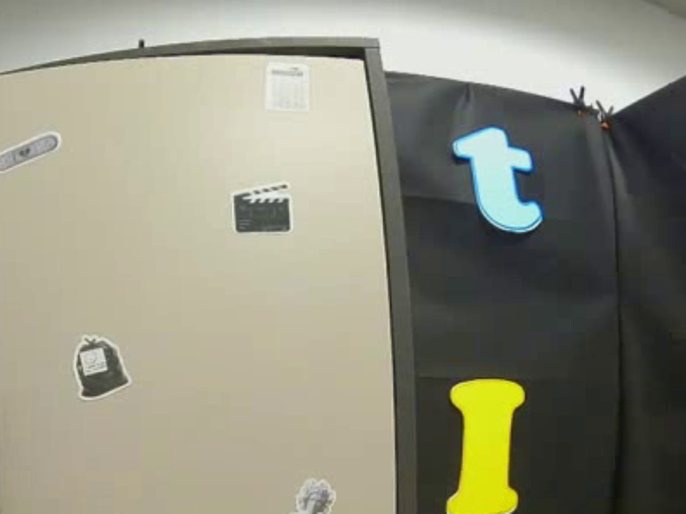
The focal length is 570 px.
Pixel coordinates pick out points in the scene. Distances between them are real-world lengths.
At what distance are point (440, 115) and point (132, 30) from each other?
27.76 inches

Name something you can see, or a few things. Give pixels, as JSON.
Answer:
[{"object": "door", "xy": [177, 411]}]

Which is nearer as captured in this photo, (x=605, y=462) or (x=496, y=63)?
(x=605, y=462)

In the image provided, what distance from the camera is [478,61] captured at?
52.91 inches

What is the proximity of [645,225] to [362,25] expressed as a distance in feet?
2.76

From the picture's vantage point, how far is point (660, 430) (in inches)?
39.95

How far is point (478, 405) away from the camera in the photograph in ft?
3.56

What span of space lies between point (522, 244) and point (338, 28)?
71.2 cm

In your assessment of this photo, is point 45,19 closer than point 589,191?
Yes

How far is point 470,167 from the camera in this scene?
122.2 cm

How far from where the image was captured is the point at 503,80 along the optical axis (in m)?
1.34

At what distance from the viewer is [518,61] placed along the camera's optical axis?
1390 mm

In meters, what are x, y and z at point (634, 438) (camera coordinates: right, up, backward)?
(0.687, -0.426, -1.085)

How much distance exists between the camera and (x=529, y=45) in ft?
4.68

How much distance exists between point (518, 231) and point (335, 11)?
74.1 centimetres

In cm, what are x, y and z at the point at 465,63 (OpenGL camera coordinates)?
(31.5, 57.7, -132.6)

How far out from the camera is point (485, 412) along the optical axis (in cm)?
108.5

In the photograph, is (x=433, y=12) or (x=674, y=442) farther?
(x=433, y=12)
